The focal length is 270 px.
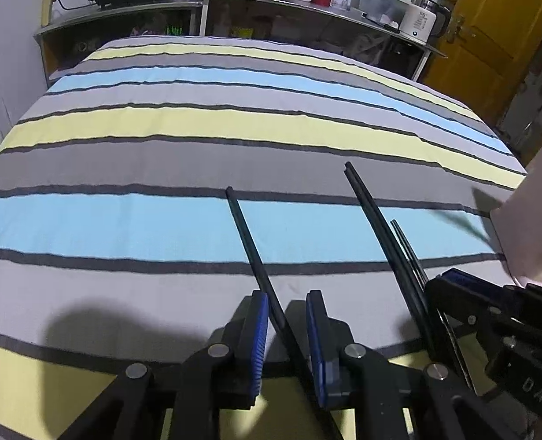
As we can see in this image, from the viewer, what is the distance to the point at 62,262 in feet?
0.378

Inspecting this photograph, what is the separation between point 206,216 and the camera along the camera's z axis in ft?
0.498

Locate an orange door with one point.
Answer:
[508,18]

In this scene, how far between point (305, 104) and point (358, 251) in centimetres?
16.8

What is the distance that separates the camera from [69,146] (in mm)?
166

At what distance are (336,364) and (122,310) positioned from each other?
99 millimetres

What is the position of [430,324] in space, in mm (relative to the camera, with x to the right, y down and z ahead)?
(93, 62, 130)

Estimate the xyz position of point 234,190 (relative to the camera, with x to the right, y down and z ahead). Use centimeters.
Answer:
(-2.3, -1.8, 16.7)

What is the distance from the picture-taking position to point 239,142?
0.646 feet

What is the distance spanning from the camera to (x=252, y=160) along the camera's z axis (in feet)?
0.615

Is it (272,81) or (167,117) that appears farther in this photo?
(272,81)

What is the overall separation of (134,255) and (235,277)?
5.6 cm

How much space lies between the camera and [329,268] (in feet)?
0.478

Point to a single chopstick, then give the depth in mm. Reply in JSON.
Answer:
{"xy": [248, 238], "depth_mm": 148}

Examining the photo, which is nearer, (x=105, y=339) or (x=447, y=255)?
(x=105, y=339)

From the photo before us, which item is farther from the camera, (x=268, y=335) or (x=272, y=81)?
(x=272, y=81)

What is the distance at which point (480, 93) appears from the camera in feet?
3.938

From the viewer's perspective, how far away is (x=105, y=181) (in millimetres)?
153

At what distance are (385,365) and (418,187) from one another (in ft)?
0.599
